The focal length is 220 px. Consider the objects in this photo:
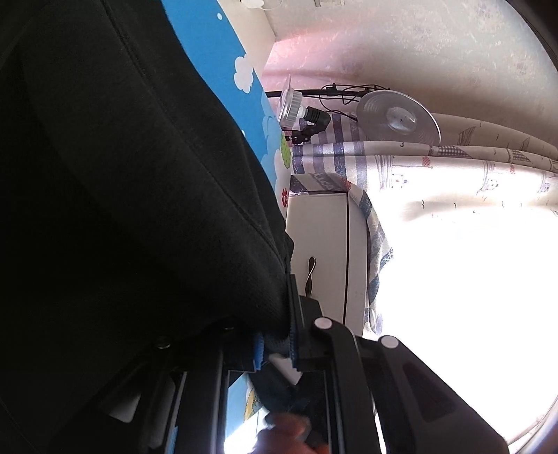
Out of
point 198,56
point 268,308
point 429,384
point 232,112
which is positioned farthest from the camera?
point 232,112

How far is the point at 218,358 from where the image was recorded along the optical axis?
6.1cm

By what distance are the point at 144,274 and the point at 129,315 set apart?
2.6 cm

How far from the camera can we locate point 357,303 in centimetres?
36.6

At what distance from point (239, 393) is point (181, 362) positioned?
0.283 meters

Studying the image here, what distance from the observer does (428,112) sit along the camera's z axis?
42.1cm

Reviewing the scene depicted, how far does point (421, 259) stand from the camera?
544mm

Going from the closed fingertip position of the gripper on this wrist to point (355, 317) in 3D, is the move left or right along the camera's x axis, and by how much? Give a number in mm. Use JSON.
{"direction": "right", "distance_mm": 140}

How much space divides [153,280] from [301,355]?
89 millimetres

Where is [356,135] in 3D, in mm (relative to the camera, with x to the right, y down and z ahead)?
(252, -310, 626)

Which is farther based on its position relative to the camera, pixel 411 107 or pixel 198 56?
pixel 411 107

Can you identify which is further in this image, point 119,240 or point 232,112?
point 232,112

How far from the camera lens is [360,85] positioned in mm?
624

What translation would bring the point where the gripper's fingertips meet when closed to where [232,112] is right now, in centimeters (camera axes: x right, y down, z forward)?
(-6.1, -18.8, 11.5)

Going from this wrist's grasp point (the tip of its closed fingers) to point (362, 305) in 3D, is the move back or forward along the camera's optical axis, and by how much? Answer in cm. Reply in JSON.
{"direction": "forward", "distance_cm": 23.2}

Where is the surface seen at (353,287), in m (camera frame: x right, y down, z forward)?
(0.140, 0.107, 0.379)

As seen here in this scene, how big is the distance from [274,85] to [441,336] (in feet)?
3.432

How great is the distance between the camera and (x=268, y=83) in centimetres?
67.8

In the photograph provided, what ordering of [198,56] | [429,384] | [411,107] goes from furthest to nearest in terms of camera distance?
[411,107] > [198,56] > [429,384]

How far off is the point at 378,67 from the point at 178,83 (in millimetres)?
748

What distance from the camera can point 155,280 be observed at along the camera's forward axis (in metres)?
0.105

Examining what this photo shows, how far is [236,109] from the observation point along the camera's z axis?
256 mm

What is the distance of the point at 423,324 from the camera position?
0.501 metres

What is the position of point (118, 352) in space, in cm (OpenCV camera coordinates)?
(-9.0, 6.8, 8.1)

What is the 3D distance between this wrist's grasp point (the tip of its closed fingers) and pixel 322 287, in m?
0.292

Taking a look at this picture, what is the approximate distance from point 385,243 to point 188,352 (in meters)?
0.416
